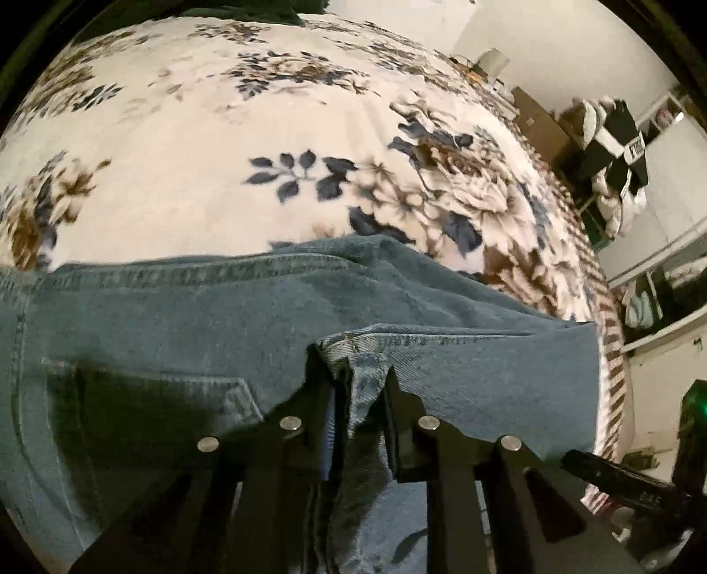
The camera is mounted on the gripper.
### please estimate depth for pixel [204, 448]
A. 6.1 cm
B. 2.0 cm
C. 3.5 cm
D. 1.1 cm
A

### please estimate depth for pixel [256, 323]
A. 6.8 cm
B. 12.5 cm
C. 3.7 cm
B

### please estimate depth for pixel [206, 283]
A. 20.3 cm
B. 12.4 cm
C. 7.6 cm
B

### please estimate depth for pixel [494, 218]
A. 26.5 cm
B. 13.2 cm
A

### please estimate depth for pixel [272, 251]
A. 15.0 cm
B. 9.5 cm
A

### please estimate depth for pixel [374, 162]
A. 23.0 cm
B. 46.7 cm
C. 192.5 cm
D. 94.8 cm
A

